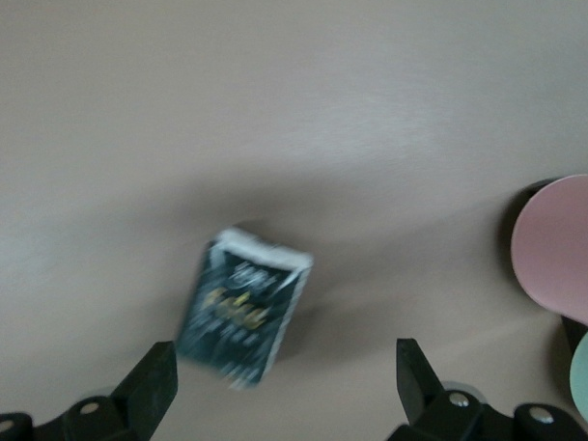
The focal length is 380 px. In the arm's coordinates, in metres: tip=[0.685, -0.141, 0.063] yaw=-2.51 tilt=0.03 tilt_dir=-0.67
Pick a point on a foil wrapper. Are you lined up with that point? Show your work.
Foil wrapper: at (245, 307)
Spot straight below the gripper: (291, 313)
Offset right in the picture ≈ -0.025 m
Offset up in the picture ≈ 0.005 m
Picture right, in the arm's axes = (cos(yaw), sin(yaw)) = (cos(-2.51), sin(-2.51)) = (-0.807, -0.590)
Picture up, in the arm's axes = (-sin(yaw), cos(yaw)) = (0.590, -0.807)
Move = offset right · picture right + offset up · picture up = -0.025 · (-0.807, -0.590) + 0.005 · (0.590, -0.807) = (0.023, 0.011) m
Goal = tip + move = (0.685, -0.141) + (0.023, 0.011) = (0.708, -0.130) m
Distance to move = √(0.023² + 0.011²) = 0.025 m
Lined up (within 0.02 m)? 0.025 ≥ 0.02, so no
